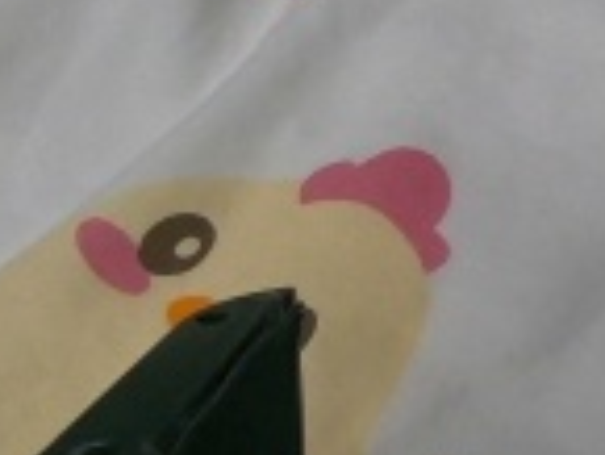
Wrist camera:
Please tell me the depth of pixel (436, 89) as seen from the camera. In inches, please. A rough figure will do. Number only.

7

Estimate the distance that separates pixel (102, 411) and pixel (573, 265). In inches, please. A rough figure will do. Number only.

4

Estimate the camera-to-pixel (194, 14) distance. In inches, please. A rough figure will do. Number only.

8

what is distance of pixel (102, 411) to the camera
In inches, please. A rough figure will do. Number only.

3

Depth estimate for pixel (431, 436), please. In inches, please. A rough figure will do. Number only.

5

